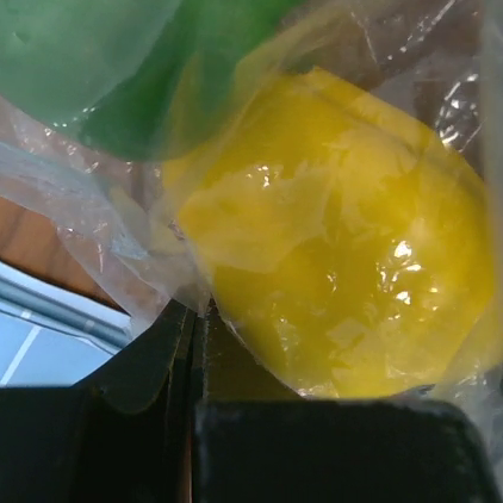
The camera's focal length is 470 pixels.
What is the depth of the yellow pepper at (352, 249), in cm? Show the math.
Physical size ≈ 8.9 cm
Edges: (245, 110), (445, 369)
Size in pixels = √((445 − 245)² + (369 − 110)²) = 327 px
Depth = focal length × physical size / size in pixels = 470 × 8.9 / 327 = 12.8 cm
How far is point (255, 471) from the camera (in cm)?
3.0
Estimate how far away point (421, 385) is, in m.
0.121
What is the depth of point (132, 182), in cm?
15.2
